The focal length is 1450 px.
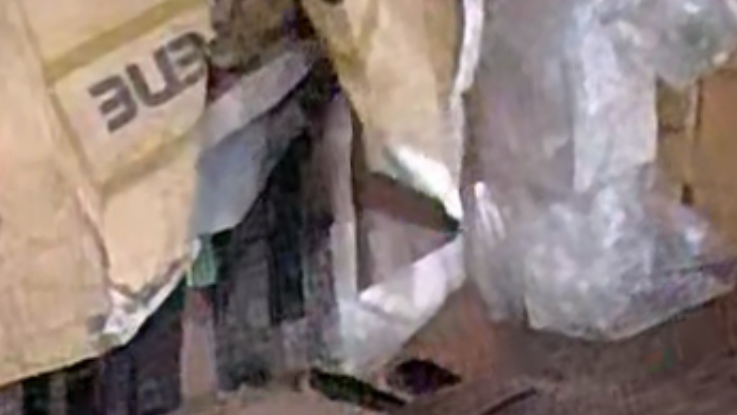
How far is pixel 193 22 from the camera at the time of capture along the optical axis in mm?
868

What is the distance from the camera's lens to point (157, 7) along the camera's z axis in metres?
0.852

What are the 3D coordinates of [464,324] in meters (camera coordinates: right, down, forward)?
(0.095, 0.117, 1.472)

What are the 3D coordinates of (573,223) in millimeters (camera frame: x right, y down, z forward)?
(189, 15, 1385)

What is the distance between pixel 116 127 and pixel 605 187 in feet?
2.373

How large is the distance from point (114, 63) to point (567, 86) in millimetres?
556

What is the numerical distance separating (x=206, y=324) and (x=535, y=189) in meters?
0.380

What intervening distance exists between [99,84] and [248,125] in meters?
0.147

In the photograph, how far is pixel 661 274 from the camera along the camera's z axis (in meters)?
1.588

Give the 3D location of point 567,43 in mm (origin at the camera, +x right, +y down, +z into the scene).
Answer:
(171, -143, 1295)

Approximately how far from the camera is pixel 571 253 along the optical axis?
4.640ft

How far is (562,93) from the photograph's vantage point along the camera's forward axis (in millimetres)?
1313

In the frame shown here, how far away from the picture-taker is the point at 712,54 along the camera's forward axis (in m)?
1.521

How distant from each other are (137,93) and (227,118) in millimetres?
105

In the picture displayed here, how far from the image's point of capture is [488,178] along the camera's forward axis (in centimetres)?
138.5

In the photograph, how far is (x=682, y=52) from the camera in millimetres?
1483

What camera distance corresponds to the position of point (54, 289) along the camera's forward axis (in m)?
0.814

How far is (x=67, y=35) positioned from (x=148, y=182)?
98 mm
